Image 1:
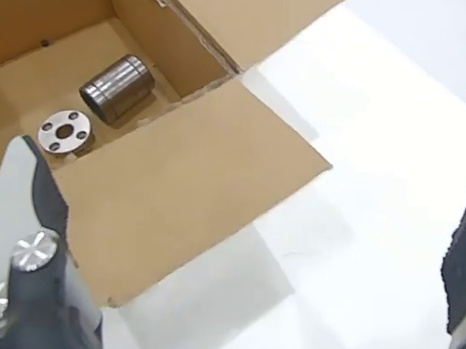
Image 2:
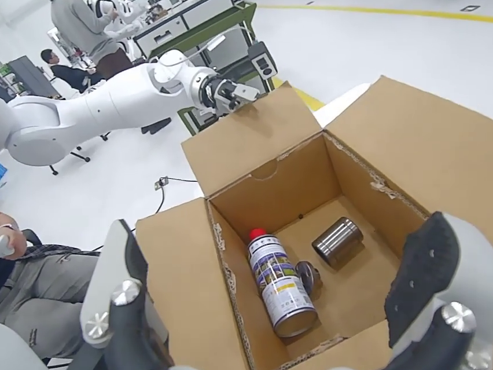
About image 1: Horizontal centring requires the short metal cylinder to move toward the right.
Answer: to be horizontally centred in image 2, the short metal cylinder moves left.
